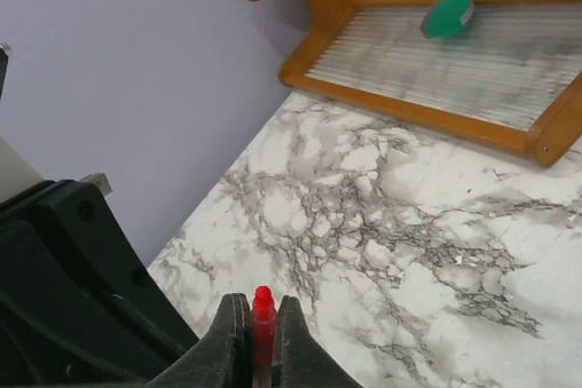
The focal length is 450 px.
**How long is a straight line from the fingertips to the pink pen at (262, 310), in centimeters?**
2.5 centimeters

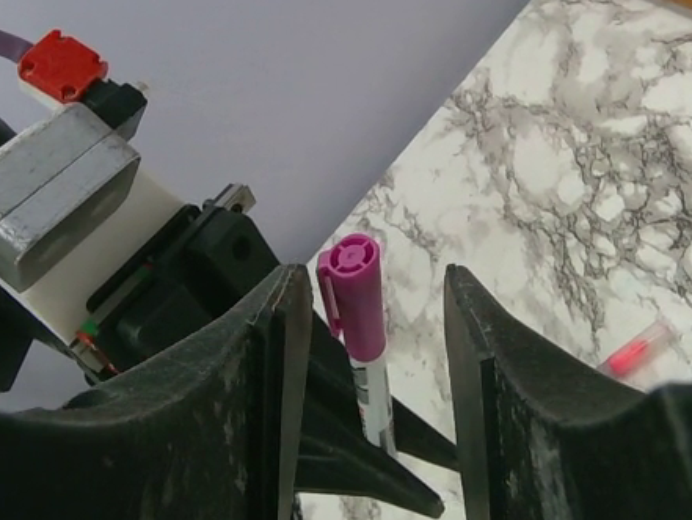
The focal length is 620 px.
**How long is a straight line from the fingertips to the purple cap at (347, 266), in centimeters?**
1.2 centimeters

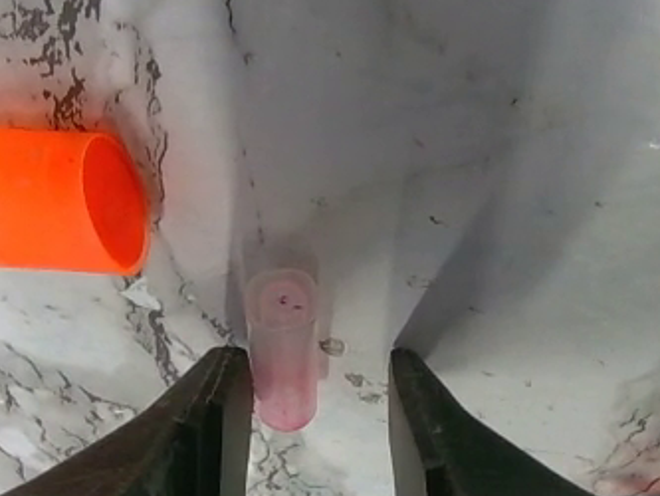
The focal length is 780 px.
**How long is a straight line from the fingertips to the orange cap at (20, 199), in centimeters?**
6.4 centimeters

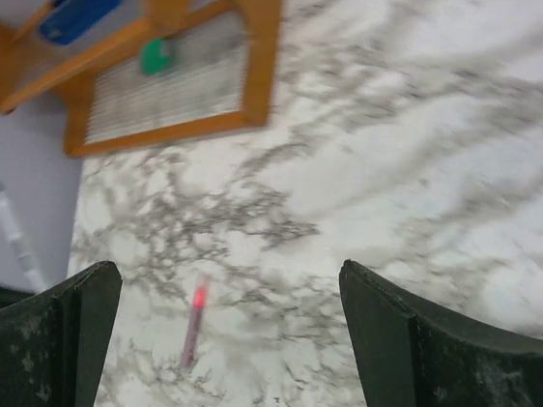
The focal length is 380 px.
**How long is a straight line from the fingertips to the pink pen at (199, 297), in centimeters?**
31.9 centimeters

